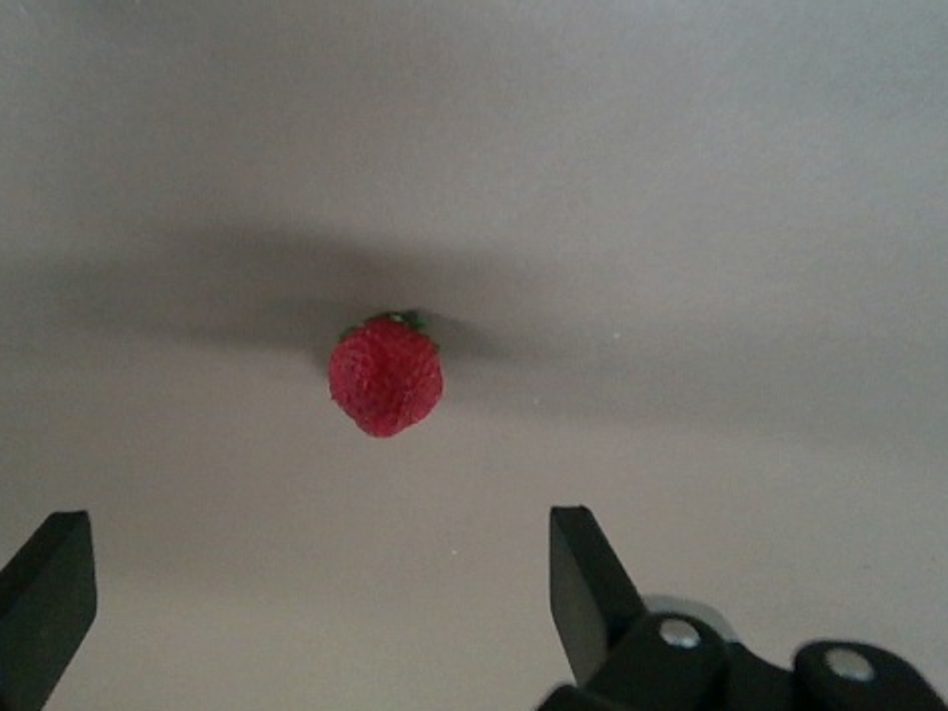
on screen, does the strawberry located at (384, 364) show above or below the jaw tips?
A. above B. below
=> A
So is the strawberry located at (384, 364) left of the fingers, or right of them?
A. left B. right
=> B
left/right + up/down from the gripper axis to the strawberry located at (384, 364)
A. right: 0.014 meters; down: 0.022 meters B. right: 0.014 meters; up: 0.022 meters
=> B
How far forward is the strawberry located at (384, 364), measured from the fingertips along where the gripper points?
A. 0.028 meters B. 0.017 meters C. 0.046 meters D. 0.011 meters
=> C
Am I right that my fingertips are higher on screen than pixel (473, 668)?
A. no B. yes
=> B
